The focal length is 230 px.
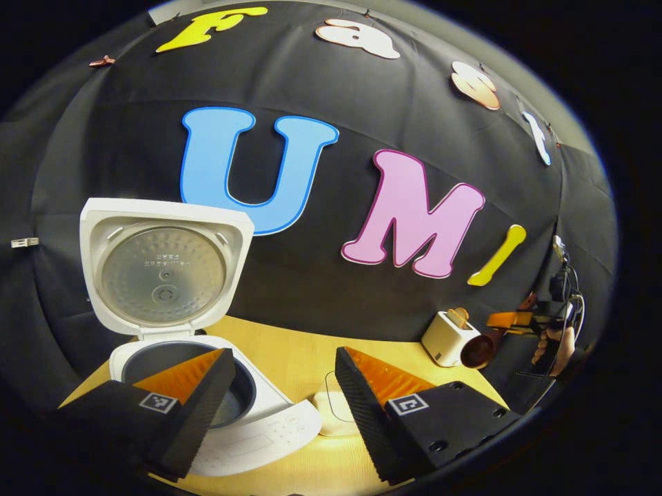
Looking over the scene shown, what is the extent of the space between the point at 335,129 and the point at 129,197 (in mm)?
513

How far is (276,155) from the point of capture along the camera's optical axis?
0.398 metres

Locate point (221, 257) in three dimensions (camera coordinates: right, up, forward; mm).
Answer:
(-159, -16, 293)

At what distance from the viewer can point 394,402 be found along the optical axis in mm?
67

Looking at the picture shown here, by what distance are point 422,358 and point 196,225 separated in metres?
0.824

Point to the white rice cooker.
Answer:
(269, 435)

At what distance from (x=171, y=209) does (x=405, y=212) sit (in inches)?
18.01

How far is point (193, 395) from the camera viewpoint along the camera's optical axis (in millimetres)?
64

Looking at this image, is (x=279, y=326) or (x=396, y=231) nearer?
(x=396, y=231)

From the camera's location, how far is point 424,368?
0.604 m

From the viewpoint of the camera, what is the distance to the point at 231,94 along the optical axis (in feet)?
1.060

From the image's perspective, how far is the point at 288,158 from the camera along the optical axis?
15.87 inches

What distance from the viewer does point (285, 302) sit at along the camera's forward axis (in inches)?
22.85

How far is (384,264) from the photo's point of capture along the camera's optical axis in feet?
1.808

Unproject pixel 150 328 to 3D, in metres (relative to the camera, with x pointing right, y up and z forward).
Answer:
(-0.279, -0.149, 0.243)

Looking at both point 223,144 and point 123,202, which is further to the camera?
point 223,144

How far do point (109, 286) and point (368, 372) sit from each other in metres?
0.305

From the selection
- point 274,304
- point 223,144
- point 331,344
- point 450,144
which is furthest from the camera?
point 331,344
